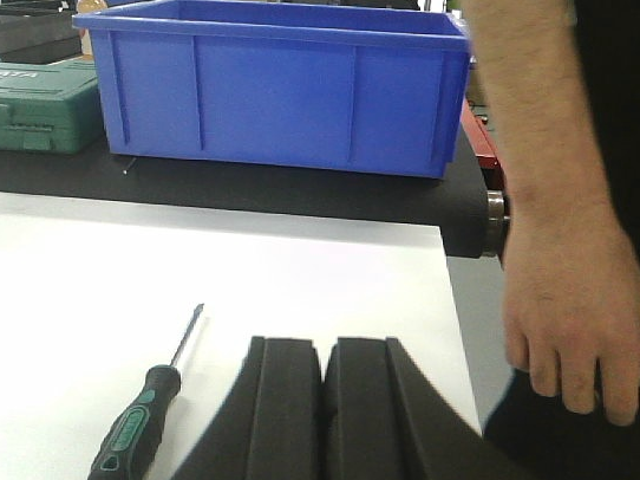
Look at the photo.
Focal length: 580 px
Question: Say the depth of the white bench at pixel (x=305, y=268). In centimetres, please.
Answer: Roughly 60.0 centimetres.

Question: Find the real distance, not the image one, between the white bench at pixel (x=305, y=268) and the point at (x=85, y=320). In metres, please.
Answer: Somewhere around 0.210 metres.

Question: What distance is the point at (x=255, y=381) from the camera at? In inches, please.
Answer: About 3.9 inches.

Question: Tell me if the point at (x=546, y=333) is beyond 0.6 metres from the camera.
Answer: No

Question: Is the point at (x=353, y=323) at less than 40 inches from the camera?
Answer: Yes

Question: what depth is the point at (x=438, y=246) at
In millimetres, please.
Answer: Roughly 652 millimetres from the viewpoint.

